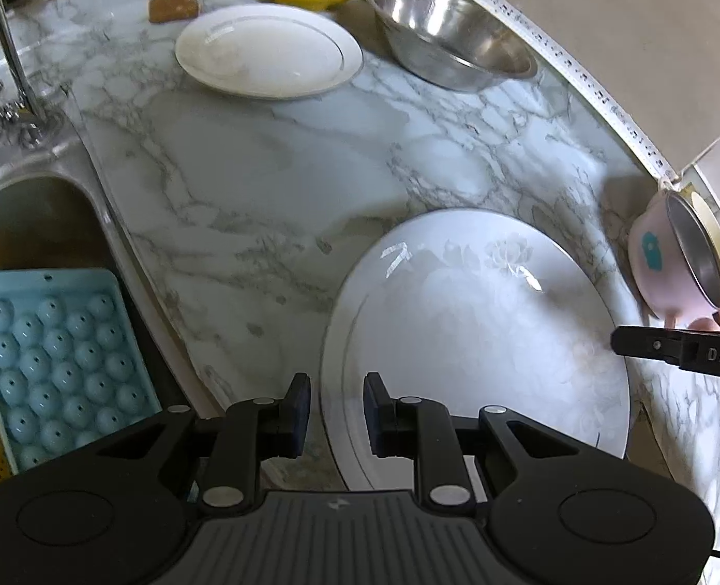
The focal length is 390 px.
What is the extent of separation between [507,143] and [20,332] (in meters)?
0.439

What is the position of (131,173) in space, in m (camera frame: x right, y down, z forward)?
(-0.140, -0.074, 0.201)

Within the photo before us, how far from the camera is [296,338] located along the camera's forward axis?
196 millimetres

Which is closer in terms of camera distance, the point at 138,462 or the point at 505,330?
the point at 138,462

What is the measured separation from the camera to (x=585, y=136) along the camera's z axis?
0.352 meters

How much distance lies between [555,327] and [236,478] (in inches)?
8.63

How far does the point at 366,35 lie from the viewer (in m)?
0.327

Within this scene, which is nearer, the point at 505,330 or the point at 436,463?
the point at 436,463

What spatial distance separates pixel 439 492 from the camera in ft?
0.202

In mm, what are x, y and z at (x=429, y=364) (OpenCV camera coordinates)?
(36, 37, 195)

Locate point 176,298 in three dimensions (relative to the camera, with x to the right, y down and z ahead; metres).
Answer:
(-0.095, 0.003, 0.184)

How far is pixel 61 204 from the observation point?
216 millimetres

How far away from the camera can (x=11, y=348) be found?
7.81 inches

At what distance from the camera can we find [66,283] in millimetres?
259

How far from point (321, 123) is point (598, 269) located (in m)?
0.257

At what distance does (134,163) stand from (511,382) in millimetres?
265

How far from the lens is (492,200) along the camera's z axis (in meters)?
0.278

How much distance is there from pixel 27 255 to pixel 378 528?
0.342 meters

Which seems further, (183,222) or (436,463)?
(183,222)

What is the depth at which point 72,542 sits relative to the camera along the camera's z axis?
1.47 inches

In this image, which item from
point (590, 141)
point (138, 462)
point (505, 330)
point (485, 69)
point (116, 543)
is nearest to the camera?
point (116, 543)

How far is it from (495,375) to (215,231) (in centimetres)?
17.8

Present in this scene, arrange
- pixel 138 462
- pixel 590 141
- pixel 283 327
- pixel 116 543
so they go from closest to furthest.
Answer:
pixel 116 543, pixel 138 462, pixel 283 327, pixel 590 141
